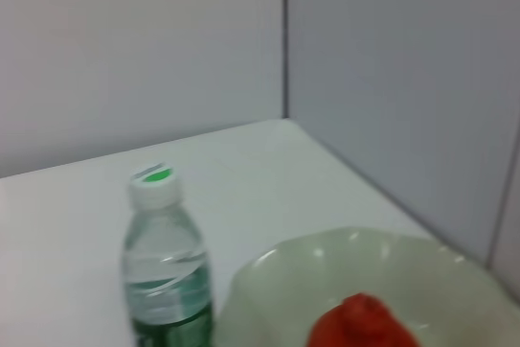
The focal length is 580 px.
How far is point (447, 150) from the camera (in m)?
0.541
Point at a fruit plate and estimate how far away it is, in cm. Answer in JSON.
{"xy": [467, 327], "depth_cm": 43.5}
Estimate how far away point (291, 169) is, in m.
0.710
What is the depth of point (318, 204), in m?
0.641
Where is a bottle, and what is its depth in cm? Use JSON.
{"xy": [166, 266], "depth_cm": 36.3}
